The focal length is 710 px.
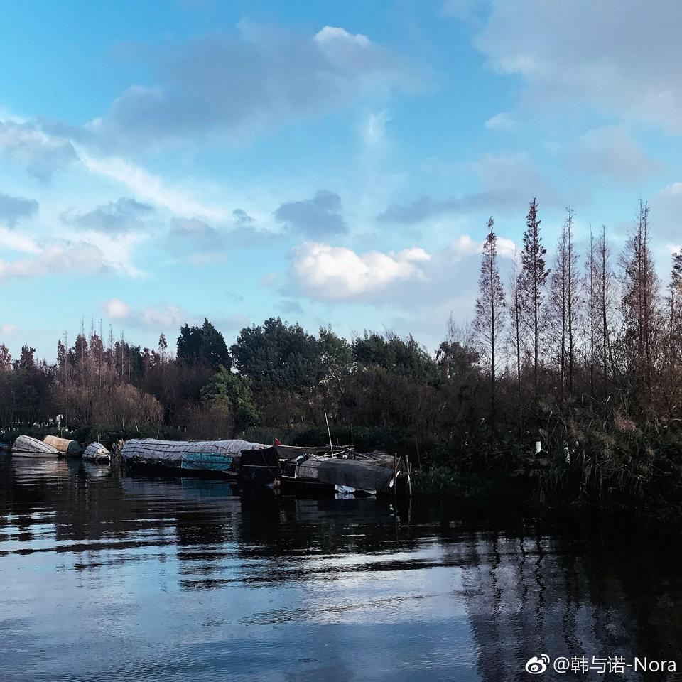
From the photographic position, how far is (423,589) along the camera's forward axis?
10898 millimetres

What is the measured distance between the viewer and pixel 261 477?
30797 millimetres

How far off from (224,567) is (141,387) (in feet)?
207

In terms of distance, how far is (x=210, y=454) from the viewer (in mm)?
36969

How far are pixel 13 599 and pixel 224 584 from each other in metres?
3.10

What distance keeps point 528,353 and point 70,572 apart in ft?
71.8

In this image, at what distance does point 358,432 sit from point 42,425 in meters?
50.1

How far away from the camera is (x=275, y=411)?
46656 mm

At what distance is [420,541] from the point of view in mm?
15500

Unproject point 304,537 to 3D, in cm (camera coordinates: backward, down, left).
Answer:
(-1620, 448, 83)

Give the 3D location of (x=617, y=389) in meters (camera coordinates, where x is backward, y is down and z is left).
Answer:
(-20.88, 1.43, -8.14)

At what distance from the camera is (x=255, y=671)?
727 cm

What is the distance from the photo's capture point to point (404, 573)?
12094 millimetres

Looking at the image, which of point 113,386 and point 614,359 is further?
point 113,386

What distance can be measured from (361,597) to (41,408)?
71858 millimetres

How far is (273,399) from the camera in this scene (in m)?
49.2

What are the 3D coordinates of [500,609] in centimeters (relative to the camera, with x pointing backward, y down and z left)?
(-959, 362, -215)

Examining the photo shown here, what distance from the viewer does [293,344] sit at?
2359 inches

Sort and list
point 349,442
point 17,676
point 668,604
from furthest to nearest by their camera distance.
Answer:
point 349,442 → point 668,604 → point 17,676

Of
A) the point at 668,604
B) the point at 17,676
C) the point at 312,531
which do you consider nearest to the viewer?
the point at 17,676

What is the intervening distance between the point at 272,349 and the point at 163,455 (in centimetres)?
2091

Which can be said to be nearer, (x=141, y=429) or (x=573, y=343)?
(x=573, y=343)
